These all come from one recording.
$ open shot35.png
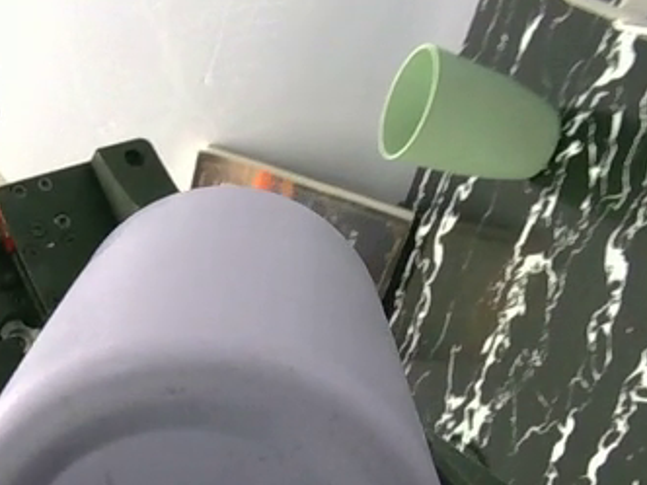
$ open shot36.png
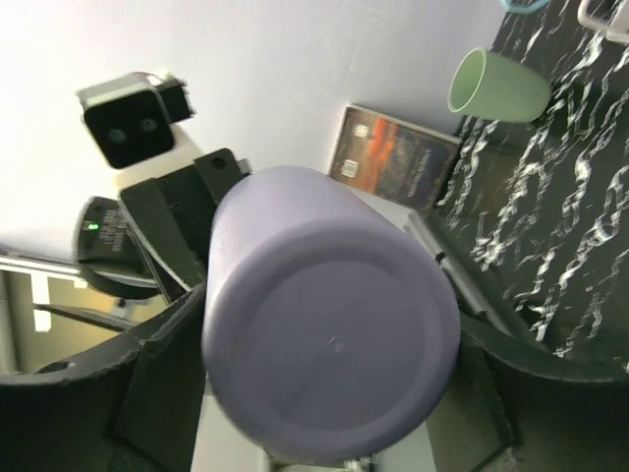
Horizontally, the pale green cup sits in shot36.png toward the right.
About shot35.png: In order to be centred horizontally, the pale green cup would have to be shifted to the left.
